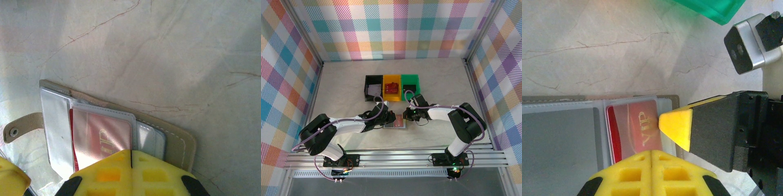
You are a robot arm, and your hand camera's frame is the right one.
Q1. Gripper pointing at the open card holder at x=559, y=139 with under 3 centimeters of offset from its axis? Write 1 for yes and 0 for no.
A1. 0

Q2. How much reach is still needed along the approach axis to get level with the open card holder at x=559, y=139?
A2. around 1 centimeter

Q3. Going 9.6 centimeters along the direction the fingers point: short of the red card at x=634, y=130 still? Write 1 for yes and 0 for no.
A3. 0

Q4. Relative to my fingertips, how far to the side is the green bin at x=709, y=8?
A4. right by 7 centimeters

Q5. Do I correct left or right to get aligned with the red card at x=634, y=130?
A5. left

